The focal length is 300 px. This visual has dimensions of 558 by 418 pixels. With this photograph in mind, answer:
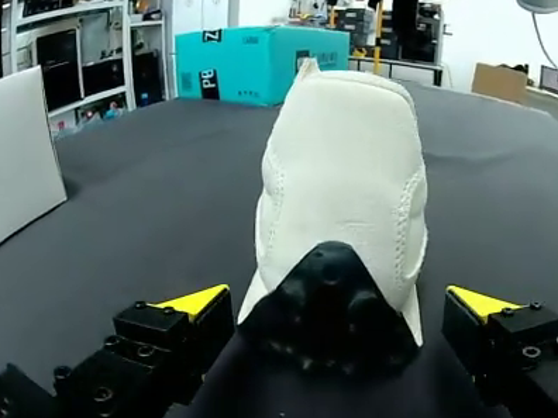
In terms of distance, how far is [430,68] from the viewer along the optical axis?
7.160ft

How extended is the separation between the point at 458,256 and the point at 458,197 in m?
0.09

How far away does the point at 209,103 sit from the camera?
1.903 feet

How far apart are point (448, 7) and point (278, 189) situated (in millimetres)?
3341

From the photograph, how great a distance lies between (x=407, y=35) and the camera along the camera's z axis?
6.678ft

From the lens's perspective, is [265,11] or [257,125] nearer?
[257,125]

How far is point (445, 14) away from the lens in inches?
86.78

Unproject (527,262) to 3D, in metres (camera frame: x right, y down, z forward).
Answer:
(0.176, 0.045, 0.158)

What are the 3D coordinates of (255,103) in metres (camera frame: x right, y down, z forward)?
(-0.050, -0.203, 0.555)

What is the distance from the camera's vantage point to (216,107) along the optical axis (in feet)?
1.80

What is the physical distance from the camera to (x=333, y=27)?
8.302ft

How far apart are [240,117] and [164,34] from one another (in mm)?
2881

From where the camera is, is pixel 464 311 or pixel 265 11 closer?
pixel 464 311

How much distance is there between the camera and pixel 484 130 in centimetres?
42.9

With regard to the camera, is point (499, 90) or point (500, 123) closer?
point (500, 123)

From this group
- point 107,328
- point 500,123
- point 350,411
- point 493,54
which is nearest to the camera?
point 350,411

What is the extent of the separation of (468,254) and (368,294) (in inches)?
5.61

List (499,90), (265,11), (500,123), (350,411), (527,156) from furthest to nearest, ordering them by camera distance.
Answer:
(265,11) → (499,90) → (500,123) → (527,156) → (350,411)

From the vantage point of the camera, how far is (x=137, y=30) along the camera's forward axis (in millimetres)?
2564

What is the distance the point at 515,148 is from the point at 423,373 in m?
0.42

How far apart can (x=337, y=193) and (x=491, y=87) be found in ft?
8.27

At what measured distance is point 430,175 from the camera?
28.4 centimetres

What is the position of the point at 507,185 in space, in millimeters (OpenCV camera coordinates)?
(248, -21, 255)
